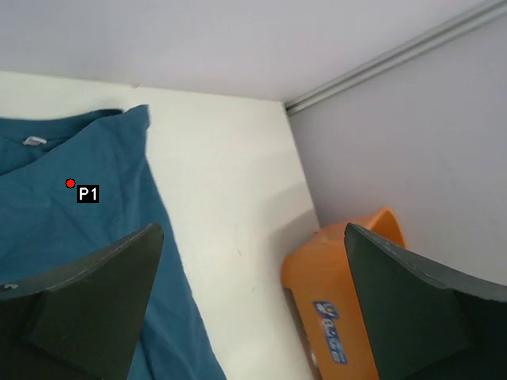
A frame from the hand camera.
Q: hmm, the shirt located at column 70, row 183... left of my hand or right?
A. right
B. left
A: B. left
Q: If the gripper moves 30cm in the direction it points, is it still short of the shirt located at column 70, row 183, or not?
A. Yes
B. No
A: B. No
